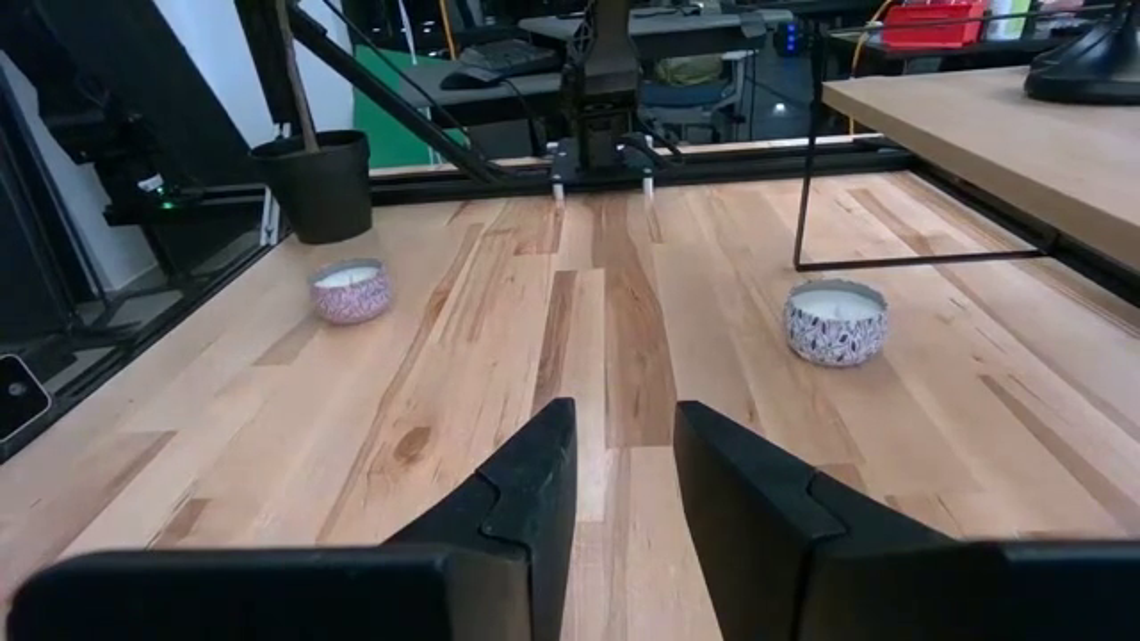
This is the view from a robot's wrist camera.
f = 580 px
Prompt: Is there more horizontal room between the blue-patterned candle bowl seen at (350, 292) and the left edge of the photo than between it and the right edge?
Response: no

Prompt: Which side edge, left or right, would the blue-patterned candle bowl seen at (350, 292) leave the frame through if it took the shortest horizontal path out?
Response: left

